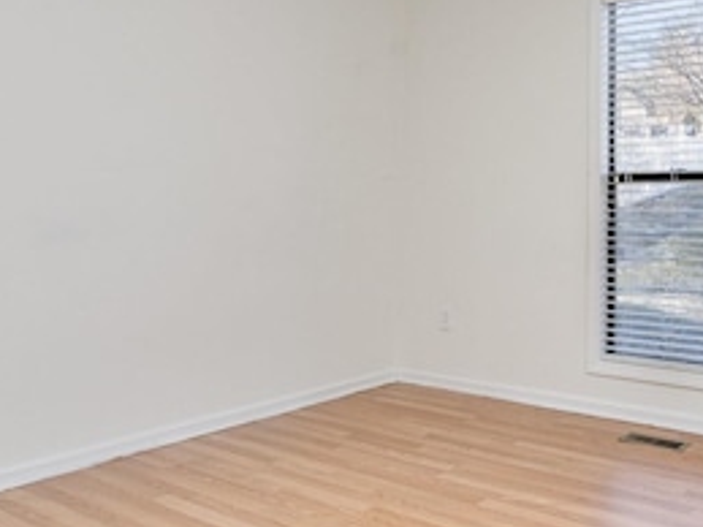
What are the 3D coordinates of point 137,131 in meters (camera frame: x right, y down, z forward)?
(-0.90, -0.60, 3.71)

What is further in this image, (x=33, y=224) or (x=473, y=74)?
(x=473, y=74)

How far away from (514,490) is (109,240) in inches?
78.0

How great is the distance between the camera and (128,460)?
3.69 metres

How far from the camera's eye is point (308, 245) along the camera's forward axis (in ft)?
14.5

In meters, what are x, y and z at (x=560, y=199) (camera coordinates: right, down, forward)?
(1.11, -0.34, 4.06)

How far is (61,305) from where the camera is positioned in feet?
11.6

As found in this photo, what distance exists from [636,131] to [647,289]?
791mm

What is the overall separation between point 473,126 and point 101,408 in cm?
232

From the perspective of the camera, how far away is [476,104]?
443 centimetres

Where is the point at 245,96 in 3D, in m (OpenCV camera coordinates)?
(-0.50, -0.84, 4.07)

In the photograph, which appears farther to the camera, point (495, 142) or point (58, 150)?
point (495, 142)

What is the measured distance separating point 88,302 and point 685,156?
2.73 m

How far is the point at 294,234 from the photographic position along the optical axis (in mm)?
4346

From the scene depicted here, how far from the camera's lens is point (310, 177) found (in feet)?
14.4

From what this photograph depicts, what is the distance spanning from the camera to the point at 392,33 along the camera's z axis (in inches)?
186

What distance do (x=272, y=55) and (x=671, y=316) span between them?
240 cm

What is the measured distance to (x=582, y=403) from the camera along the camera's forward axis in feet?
13.2

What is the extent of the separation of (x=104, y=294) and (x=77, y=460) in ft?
2.19

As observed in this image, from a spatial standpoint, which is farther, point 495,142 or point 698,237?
point 495,142

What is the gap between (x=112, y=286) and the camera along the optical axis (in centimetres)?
369
